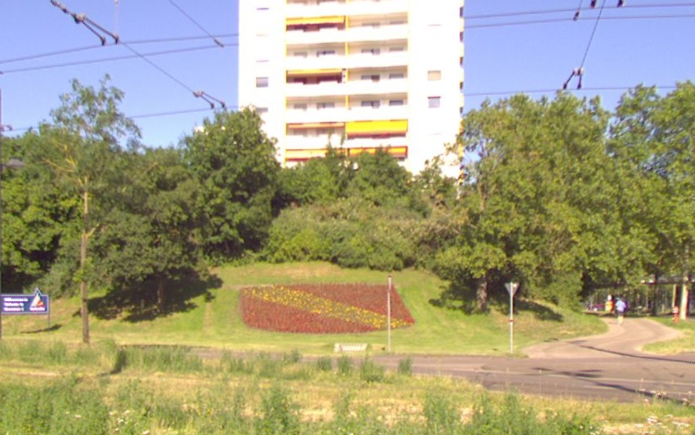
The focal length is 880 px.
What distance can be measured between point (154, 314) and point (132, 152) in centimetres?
2330

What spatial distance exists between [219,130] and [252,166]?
12.4ft

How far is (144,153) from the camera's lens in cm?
2655

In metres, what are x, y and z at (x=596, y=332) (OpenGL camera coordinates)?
(14.23, -6.46, -51.02)

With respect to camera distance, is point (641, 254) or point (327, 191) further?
point (641, 254)

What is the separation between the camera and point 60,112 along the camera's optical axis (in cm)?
2456

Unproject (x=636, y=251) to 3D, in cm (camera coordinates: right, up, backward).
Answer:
(2258, -268, -7037)

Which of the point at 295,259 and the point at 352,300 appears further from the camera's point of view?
the point at 295,259

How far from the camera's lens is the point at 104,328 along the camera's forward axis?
46.1m

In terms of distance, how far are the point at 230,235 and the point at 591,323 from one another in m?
24.1

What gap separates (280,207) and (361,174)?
8.45 m

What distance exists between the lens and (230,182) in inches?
2039

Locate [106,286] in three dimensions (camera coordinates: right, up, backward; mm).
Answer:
(-14703, -4122, -52378)

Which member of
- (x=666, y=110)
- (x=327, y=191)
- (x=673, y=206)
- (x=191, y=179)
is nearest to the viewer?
(x=191, y=179)

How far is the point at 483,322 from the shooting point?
155 feet

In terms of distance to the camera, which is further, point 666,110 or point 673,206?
point 666,110

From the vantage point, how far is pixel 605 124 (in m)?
75.6

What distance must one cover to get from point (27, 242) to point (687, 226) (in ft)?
160

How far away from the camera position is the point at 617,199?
71997mm

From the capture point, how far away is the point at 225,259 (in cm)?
5403

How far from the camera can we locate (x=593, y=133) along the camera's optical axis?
7563 centimetres

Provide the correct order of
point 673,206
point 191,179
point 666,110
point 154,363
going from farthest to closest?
point 666,110 → point 673,206 → point 191,179 → point 154,363

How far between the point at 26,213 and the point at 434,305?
85.5ft
